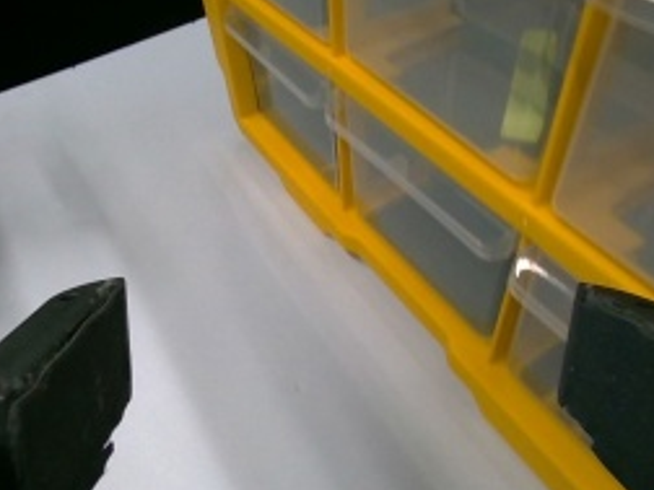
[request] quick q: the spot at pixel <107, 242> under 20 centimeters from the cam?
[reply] No
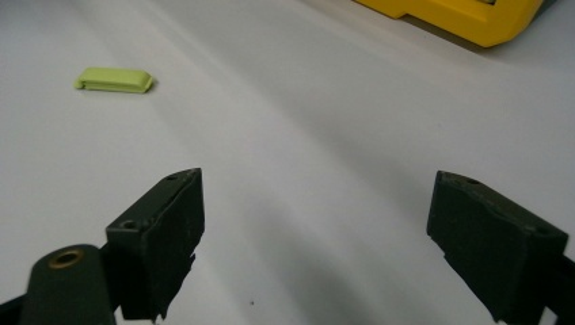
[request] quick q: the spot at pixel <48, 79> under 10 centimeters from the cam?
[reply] No
